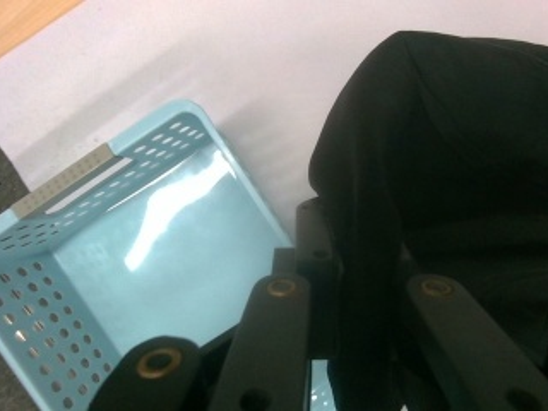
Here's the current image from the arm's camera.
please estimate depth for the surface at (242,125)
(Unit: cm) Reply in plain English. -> The distance between the lens and the surface at (242,125) is 32.3 centimeters.
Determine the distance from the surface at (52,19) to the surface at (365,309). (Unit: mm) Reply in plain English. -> The distance separating the surface at (52,19) and the surface at (365,309) is roughly 380 millimeters.
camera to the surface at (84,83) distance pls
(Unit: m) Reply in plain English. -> The surface at (84,83) has a depth from the camera of 0.331 meters.
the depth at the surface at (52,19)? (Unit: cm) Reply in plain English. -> The surface at (52,19) sits 33.7 centimeters from the camera.
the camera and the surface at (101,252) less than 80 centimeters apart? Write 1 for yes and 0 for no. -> 1
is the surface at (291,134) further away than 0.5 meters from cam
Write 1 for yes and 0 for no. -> 0
